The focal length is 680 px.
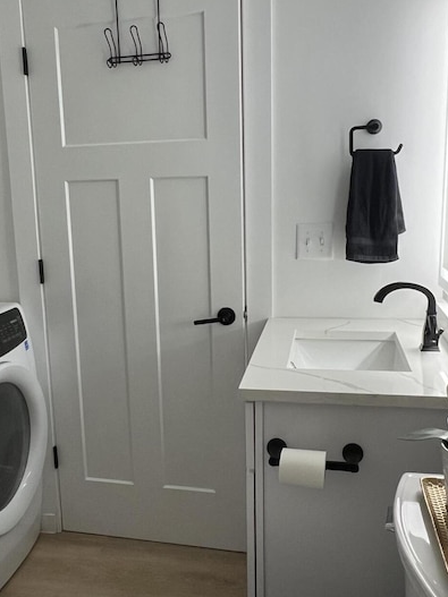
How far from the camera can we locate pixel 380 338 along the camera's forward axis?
2.23 metres

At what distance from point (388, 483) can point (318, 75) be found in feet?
4.36

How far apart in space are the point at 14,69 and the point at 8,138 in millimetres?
242

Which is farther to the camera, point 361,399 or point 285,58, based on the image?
point 285,58

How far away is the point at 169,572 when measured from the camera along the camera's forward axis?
242 centimetres

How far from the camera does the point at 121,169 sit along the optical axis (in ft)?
7.88

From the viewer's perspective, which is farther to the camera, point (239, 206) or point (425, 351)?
point (239, 206)

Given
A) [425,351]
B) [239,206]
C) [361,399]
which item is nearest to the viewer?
[361,399]

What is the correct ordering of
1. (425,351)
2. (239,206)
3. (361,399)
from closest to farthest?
(361,399)
(425,351)
(239,206)

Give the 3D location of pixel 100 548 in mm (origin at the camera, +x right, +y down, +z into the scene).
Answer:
(-480, 973, 2578)

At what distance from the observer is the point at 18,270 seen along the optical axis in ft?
8.34

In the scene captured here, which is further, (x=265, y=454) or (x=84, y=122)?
(x=84, y=122)

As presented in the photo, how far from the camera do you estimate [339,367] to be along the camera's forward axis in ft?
7.33

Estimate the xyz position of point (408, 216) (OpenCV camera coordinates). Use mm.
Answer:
(609, -269, 2301)

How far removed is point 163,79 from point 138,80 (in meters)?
0.09

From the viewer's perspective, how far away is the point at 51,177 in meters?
2.46

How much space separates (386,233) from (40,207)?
1238 millimetres

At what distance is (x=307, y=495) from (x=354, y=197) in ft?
3.23

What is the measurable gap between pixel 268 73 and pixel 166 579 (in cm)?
178

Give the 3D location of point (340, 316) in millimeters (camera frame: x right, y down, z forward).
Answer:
(405, 64, 2397)

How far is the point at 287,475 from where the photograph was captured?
5.28ft

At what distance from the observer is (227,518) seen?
255 cm

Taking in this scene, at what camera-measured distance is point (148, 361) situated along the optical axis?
251 centimetres
